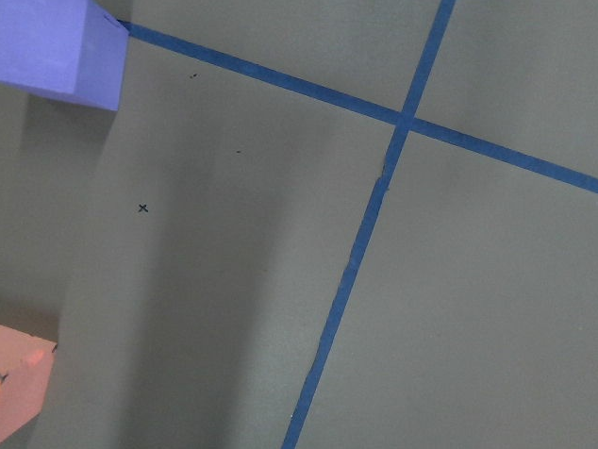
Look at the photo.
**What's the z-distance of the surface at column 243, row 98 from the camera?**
324 millimetres, roughly.

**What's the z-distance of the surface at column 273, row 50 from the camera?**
321 millimetres, roughly.

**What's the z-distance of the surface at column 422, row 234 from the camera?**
329 millimetres, roughly.

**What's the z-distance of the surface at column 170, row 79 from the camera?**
325 millimetres, roughly.

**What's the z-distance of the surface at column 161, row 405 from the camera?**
347 millimetres, roughly.

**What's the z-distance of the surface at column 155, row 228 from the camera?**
335 millimetres, roughly.

